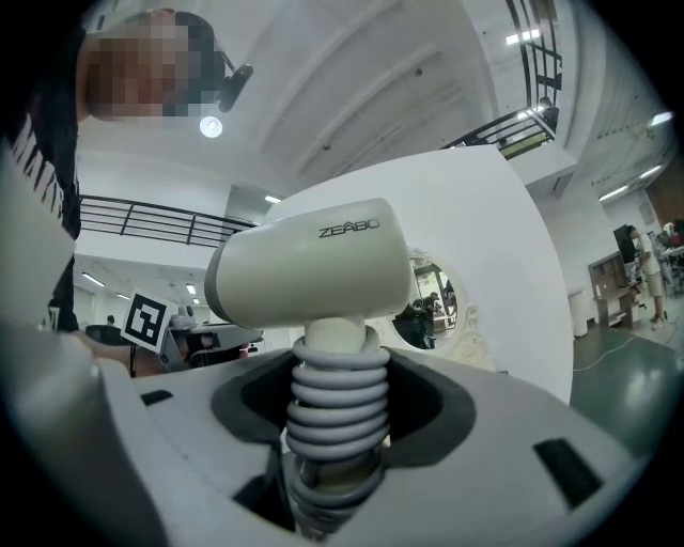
[request] depth of the point at (218, 225)
1: 10 feet
2: 5 feet
[reply] 1
[request] Could you work out the distance between the point at (274, 213) and the point at (352, 189)?
1: 26 feet
2: 13 feet
3: 7 feet
4: 3 feet
[reply] 3
[request] The point at (320, 124) or the point at (274, 213), farther from camera?
1: the point at (320, 124)
2: the point at (274, 213)
[reply] 1
[request] How far back from the lens is the point at (304, 133)?
1: 12 feet
2: 25 feet
3: 53 feet
4: 6 feet
[reply] 1
